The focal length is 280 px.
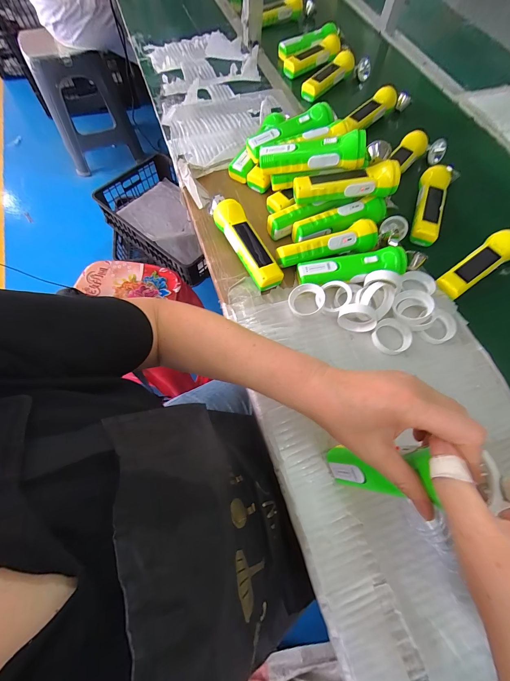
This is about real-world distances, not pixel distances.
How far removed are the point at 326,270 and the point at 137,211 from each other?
107.1cm

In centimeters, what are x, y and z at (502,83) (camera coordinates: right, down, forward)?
(51.7, -53.4, 59.3)

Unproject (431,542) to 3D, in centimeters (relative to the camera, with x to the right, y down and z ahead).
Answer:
(19.6, 22.3, 31.4)

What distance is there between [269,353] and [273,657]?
770mm

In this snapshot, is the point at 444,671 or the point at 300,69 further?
the point at 300,69

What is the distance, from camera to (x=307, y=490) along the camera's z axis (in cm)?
33.9

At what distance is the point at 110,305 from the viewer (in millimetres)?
280

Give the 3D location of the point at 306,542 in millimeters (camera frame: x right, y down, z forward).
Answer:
(58, 227, 321)

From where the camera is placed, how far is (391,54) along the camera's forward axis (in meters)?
0.699

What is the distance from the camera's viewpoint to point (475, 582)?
0.520 ft

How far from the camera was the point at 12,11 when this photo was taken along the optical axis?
31.22 inches

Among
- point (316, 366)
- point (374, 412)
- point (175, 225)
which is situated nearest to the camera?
point (374, 412)

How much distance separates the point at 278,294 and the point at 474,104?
0.607 metres

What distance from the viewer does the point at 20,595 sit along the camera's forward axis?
131 mm

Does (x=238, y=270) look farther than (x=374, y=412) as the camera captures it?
Yes

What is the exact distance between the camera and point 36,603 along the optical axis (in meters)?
0.133

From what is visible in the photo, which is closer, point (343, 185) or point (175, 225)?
point (343, 185)

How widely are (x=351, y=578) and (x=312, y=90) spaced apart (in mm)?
822

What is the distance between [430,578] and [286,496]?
16.8 centimetres

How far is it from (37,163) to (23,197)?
0.568ft

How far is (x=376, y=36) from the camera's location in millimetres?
680

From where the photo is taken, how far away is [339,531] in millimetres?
320

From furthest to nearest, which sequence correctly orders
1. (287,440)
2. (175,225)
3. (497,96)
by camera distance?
(175,225)
(497,96)
(287,440)
